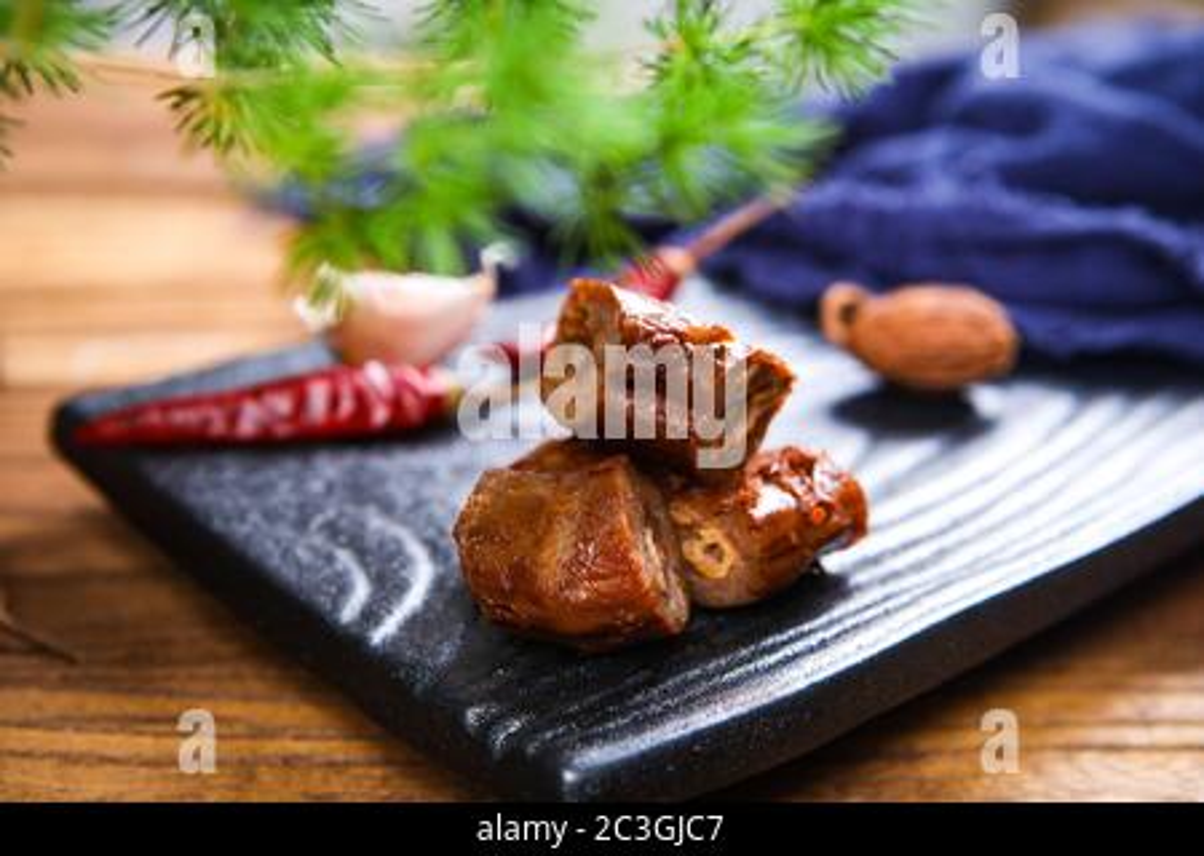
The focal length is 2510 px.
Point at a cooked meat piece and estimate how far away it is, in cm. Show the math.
Position in the image: (672, 383)
Edge pixels: (557, 335), (766, 429)
Size in the image = sqrt((766 - 557)^2 + (429 - 335)^2) = 229 px
Actual size ≈ 3.2 cm
Depth = focal length * actual size / size in the image = 2510 * 3.2 / 229 = 35.1 cm
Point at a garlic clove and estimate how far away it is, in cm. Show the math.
Position in the image: (408, 314)
Edge pixels: (330, 333), (493, 295)
Size in the image = sqrt((493 - 330)^2 + (333 - 295)^2) = 167 px
Actual size ≈ 3.0 cm
Depth = focal length * actual size / size in the image = 2510 * 3.0 / 167 = 45.1 cm
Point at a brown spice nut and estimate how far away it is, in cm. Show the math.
Position in the image: (921, 333)
Edge pixels: (820, 316), (1018, 349)
Size in the image = sqrt((1018 - 820)^2 + (349 - 316)^2) = 201 px
Actual size ≈ 3.6 cm
Depth = focal length * actual size / size in the image = 2510 * 3.6 / 201 = 45.0 cm
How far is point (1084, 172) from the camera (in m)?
0.507
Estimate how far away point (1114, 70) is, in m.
0.555
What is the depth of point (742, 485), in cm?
35.8
